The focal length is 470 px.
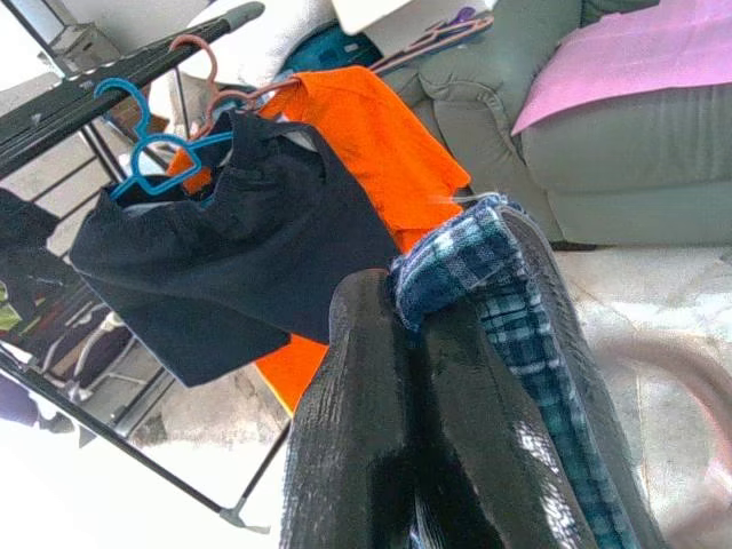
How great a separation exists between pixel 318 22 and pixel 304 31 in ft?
0.163

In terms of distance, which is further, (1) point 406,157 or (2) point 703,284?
(2) point 703,284

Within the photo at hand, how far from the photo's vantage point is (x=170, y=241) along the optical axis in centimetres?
57.6

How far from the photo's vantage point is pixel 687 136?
79.2 centimetres

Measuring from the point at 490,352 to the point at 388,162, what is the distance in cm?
64.4

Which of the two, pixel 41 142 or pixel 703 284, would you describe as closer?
pixel 41 142

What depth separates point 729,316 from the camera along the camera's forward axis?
88.2cm

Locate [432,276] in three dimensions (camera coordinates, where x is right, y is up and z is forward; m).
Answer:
(0.011, -0.001, 0.079)

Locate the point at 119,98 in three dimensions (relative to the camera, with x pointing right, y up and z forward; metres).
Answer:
(-0.281, 0.196, 0.513)

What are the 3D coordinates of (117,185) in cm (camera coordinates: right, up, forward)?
(-31.0, 10.7, 56.2)

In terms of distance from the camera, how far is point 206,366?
0.694 meters

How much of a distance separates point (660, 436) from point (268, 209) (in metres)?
0.763

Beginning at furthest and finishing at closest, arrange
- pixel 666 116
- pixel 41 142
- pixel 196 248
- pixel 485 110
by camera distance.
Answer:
pixel 485 110
pixel 666 116
pixel 196 248
pixel 41 142

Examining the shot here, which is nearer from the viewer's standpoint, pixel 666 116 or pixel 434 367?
pixel 434 367

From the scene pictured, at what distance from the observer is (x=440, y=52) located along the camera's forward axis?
96.5 centimetres

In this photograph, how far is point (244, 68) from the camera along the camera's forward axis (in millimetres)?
1121

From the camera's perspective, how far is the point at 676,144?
0.810 meters

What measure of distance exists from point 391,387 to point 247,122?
55.7cm

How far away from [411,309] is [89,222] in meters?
0.612

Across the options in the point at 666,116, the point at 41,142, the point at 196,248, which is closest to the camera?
the point at 41,142

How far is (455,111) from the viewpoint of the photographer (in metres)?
1.006

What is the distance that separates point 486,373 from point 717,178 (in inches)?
39.44

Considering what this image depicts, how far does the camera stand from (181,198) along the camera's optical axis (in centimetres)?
57.8
